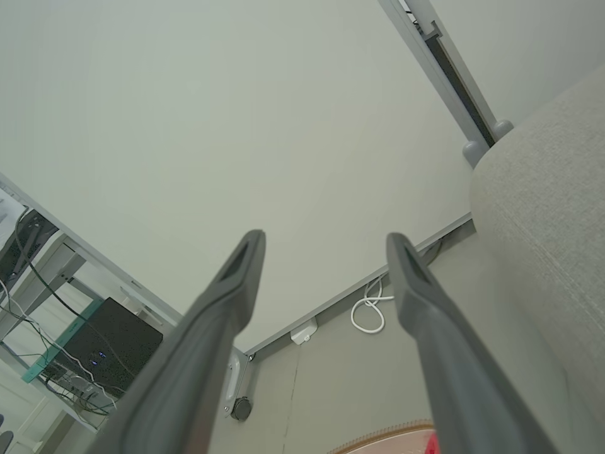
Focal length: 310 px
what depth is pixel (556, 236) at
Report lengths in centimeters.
24.6 centimeters.
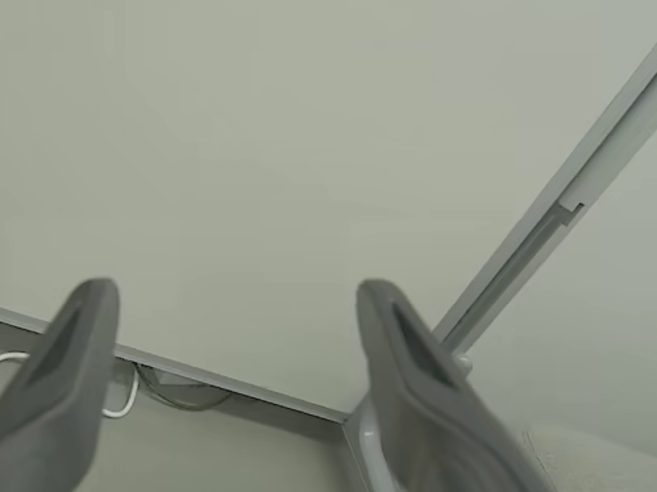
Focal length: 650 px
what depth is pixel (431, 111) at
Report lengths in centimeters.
73.8 centimeters.
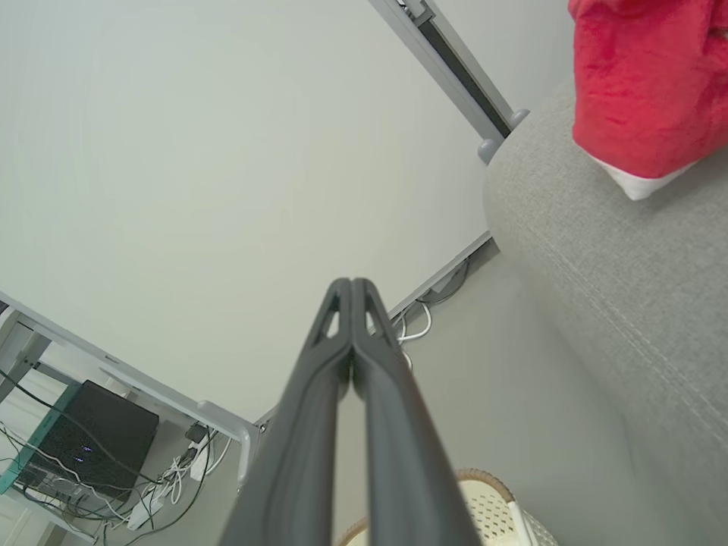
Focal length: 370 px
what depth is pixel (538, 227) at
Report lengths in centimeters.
32.0 centimeters.
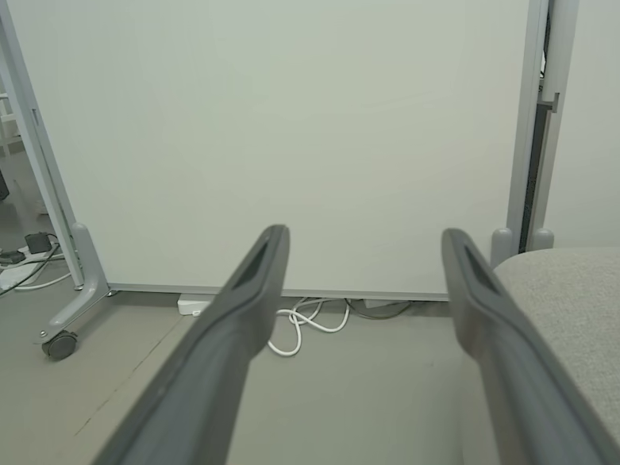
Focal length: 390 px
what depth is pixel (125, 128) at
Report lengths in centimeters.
83.9 centimeters.
